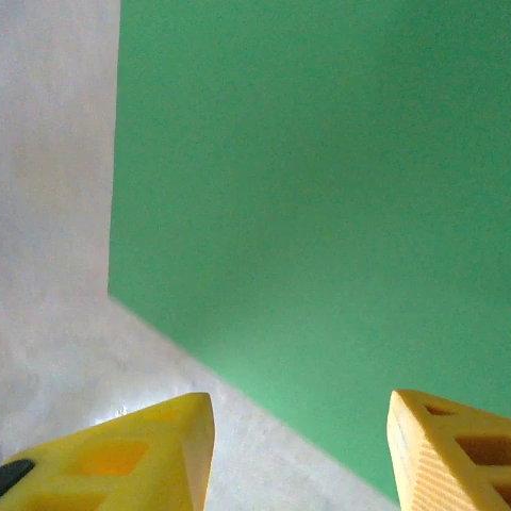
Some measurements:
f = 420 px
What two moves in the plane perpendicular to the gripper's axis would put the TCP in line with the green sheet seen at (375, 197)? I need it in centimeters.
2.1 right; 3.6 up

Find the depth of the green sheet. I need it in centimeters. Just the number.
11.6

